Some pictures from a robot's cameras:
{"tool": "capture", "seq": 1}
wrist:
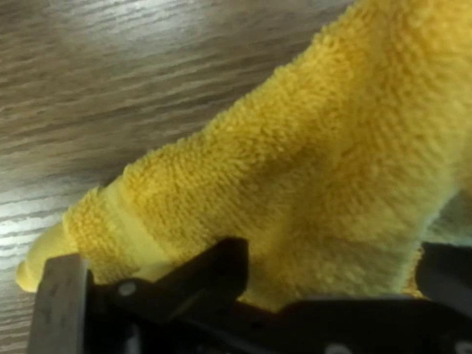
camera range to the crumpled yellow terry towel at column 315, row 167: 11.4 cm
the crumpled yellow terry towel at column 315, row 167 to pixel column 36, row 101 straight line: 11.3 cm
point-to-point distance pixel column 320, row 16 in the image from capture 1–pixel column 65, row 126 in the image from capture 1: 10.8 cm
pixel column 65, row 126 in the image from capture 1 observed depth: 15.0 cm
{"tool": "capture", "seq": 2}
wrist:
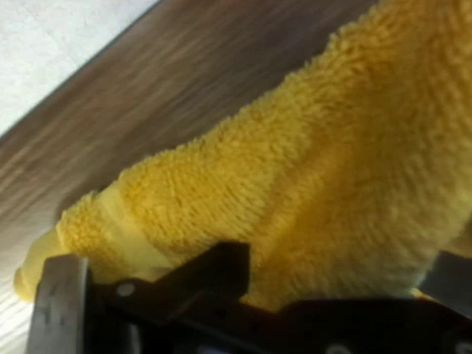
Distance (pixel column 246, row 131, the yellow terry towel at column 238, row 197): 2.1 cm
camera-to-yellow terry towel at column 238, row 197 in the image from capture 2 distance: 11.7 cm
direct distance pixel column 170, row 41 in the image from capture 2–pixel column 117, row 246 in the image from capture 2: 7.0 cm
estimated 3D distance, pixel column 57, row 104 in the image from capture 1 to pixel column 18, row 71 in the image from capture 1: 1.8 cm
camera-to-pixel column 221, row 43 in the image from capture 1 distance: 13.4 cm
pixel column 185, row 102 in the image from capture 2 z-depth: 12.0 cm
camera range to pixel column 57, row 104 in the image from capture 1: 14.7 cm
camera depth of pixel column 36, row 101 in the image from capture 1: 14.8 cm
